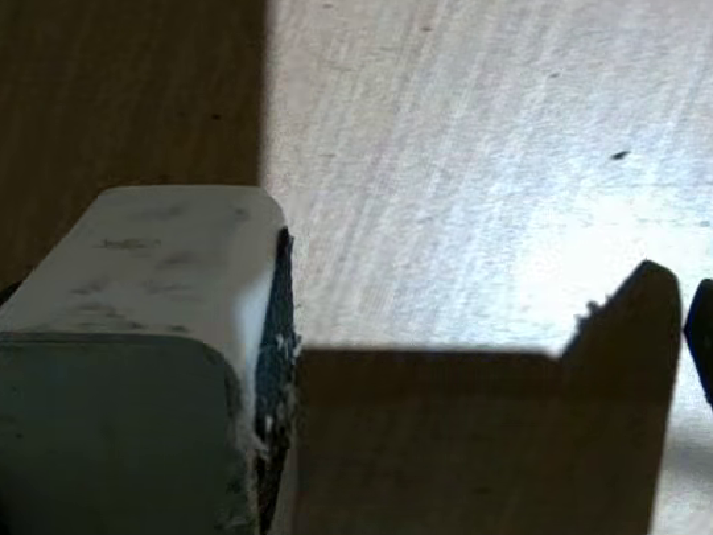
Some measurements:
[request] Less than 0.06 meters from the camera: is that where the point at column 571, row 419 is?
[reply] no
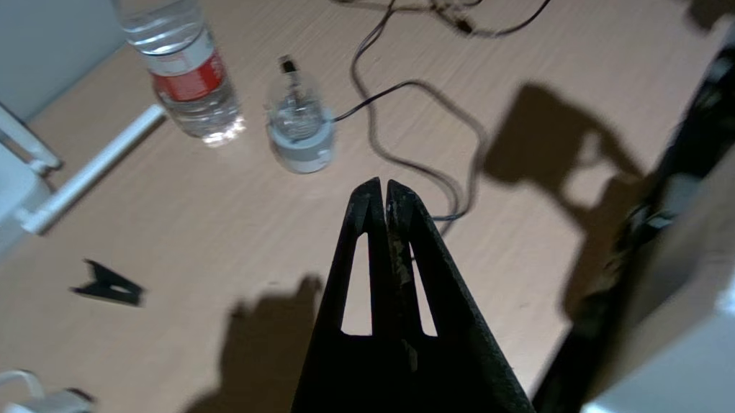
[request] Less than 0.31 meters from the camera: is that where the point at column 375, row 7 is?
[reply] no
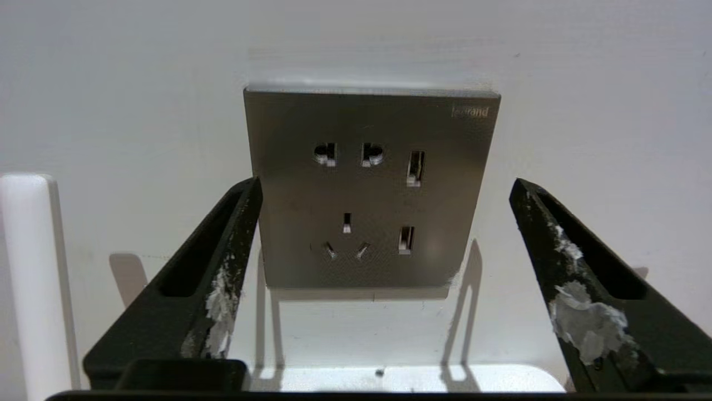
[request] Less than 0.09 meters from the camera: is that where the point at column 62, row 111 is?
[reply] no
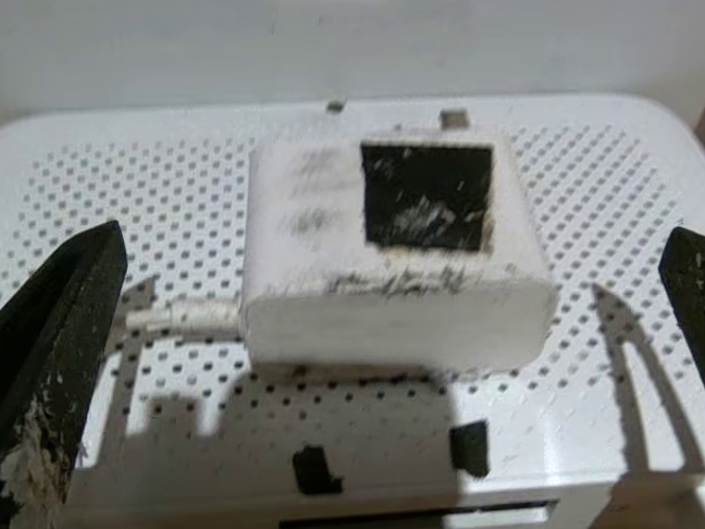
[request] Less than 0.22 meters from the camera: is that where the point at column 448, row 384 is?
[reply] yes
